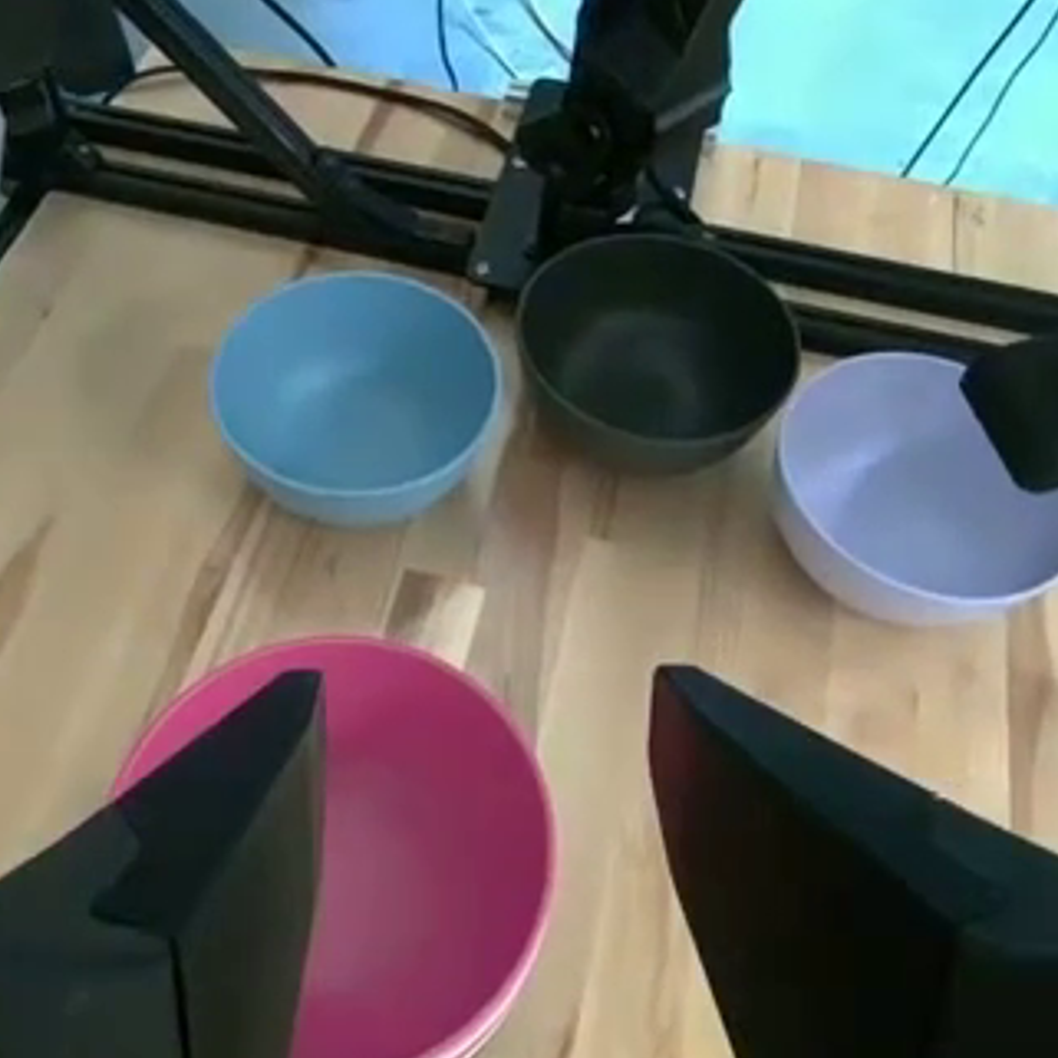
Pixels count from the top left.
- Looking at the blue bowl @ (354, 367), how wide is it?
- ~0.147 m.
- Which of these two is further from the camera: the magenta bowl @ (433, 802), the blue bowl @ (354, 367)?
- The blue bowl.
